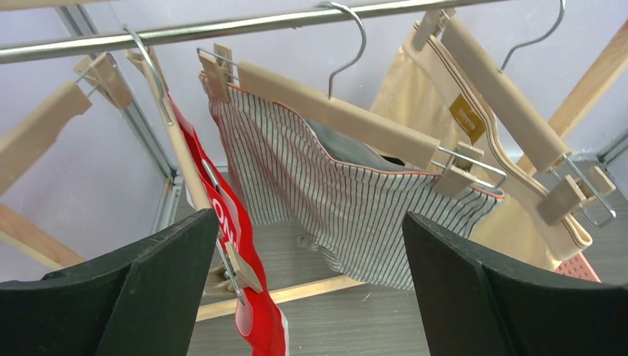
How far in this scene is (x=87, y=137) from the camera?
1.830ft

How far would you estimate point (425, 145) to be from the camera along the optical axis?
242 millimetres

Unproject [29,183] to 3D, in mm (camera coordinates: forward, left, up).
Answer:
(440, 396, -5)

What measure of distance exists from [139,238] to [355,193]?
60.3cm

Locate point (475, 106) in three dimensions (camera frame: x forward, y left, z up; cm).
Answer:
(32.4, -16.5, 7.5)

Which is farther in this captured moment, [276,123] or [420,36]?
[420,36]

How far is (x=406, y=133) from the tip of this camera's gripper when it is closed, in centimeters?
13.3

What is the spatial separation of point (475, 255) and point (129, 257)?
0.317 feet

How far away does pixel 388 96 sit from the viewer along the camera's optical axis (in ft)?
1.478

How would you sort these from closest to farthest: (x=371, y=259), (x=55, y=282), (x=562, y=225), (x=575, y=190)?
(x=55, y=282)
(x=575, y=190)
(x=562, y=225)
(x=371, y=259)

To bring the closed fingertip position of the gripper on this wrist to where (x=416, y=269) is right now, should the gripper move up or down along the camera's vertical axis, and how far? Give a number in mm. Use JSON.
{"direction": "down", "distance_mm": 19}

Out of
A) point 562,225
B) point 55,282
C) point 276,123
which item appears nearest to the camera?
point 55,282

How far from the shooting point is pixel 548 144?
23.7 cm

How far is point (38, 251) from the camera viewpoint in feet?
1.052

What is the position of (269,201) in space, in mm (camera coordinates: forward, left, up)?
(468, 64, -31)

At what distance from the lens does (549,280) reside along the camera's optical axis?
0.070 meters

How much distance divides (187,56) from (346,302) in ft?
1.879

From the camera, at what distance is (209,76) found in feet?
1.024

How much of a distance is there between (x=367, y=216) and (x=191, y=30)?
0.245 meters

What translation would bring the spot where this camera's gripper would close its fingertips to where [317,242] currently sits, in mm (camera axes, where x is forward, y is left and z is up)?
(315, -8, -72)

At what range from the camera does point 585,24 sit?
1.922 feet

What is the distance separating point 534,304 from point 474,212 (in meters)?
0.236

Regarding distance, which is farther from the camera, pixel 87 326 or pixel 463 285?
pixel 463 285

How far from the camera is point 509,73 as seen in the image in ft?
2.171

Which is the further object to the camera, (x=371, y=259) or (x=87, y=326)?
(x=371, y=259)

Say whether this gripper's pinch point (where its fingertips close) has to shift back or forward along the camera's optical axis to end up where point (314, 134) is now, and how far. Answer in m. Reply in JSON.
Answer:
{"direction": "forward", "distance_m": 0.144}

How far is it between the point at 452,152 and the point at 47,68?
57.0cm
